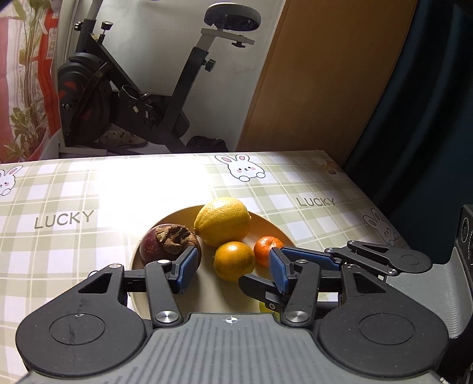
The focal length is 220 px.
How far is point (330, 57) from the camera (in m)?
0.41
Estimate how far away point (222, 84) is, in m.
1.10
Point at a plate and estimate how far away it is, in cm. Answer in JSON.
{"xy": [209, 294], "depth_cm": 21.7}
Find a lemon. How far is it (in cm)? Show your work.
Pixel: (222, 220)
Opposite edges: (194, 228), (249, 214)
Size in the image = √((249 - 194)² + (228 - 214)²) = 57 px
True size ≈ 6.2 cm
Distance from the camera = focal length · true size / size in the image = 220 · 6.2 / 57 = 23.9 cm
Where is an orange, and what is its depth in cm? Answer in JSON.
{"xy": [263, 245], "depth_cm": 24.8}
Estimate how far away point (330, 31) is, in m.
0.36
